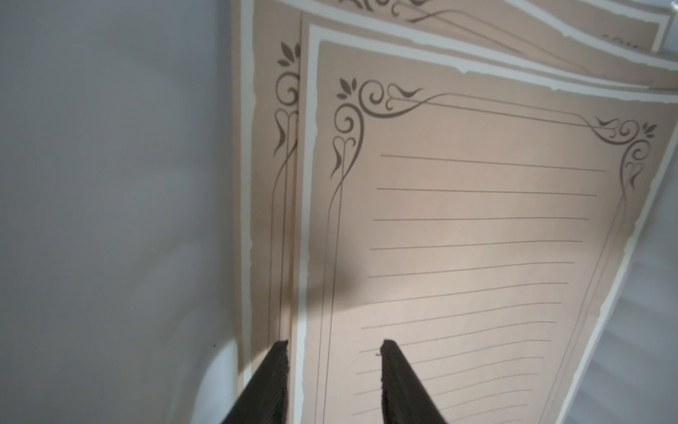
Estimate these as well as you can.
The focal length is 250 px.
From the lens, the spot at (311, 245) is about 9.7 centimeters away.
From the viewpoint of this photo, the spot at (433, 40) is 8.9 centimeters away.
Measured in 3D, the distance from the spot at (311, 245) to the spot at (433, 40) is 8.2 centimeters.
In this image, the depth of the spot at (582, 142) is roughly 12.3 centimeters.
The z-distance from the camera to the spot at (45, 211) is 7.0 centimeters.
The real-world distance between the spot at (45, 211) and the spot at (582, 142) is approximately 21.0 centimeters.
